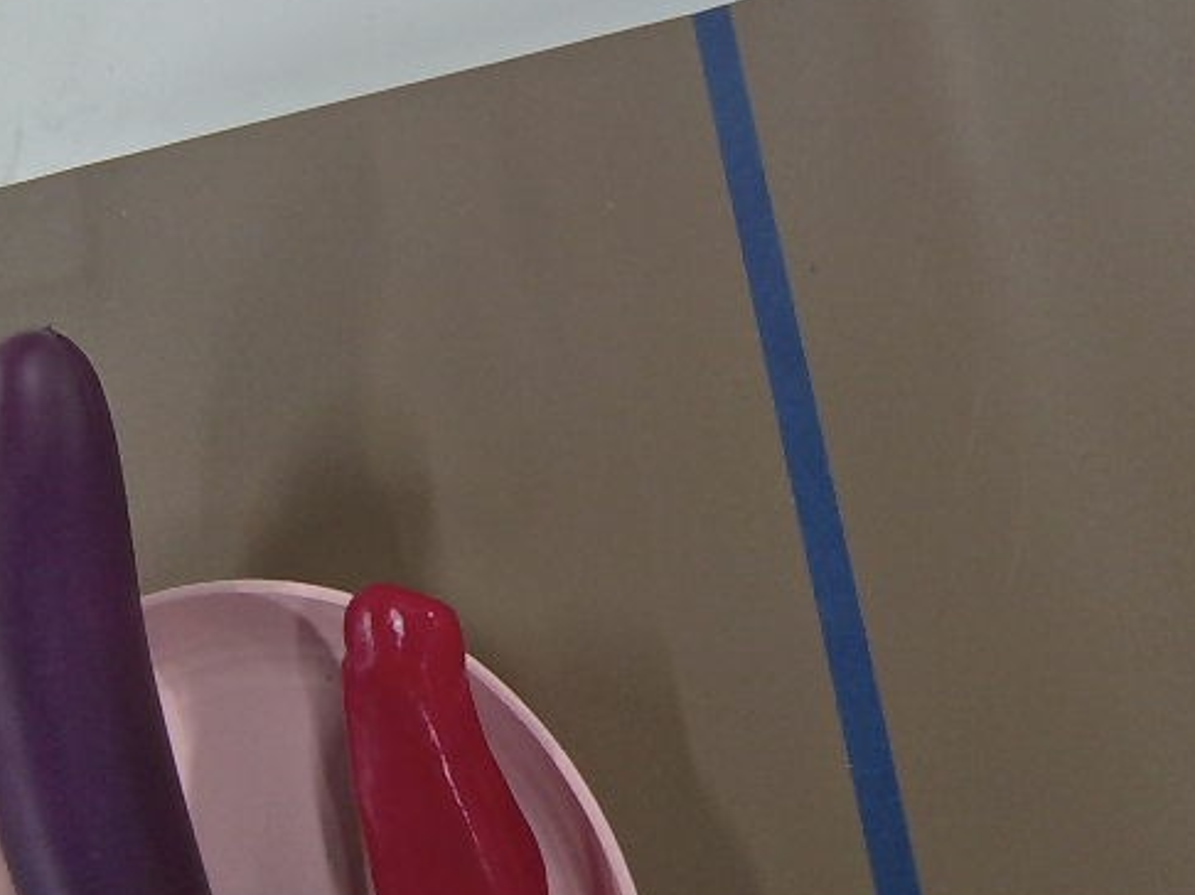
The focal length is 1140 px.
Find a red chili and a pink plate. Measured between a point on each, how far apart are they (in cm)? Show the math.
Red chili: pixel (441, 780), depth: about 24.9 cm
Pink plate: pixel (281, 756), depth: about 29.8 cm
Offset across the image: about 4.8 cm
Depth offset = 29.8 - 24.9 = 4.9 cm
Total distance = sqrt(offset across the image^2 + depth offset^2) = sqrt(4.8^2 + 4.9^2) = 6.9 cm
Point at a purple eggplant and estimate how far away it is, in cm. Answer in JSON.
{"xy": [62, 633], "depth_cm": 24.9}
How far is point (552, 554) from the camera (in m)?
0.297
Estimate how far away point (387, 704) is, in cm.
25.1
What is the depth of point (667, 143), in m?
0.308
